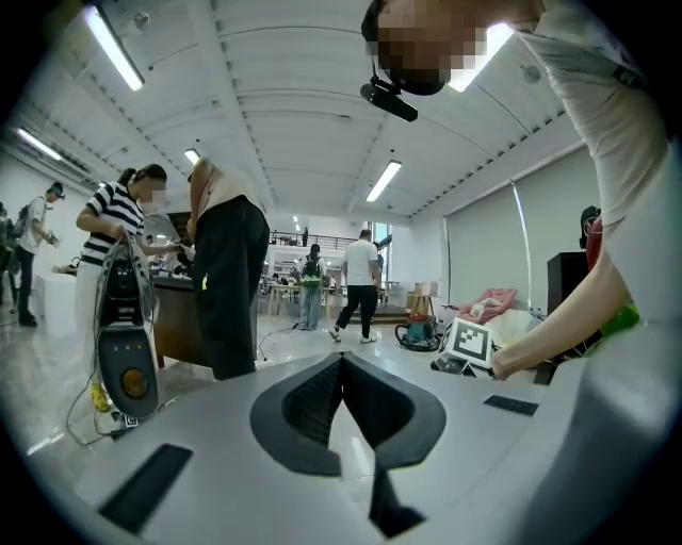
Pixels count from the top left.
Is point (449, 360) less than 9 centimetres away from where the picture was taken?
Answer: No.
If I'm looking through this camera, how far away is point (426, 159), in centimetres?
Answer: Around 214.4 centimetres.
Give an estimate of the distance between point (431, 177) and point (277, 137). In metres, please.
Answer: Around 2.780 metres.
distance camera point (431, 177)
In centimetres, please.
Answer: Around 258.0 centimetres.
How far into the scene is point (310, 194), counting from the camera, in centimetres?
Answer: Around 356.8 centimetres.
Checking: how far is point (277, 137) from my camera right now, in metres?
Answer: Around 1.907 metres.
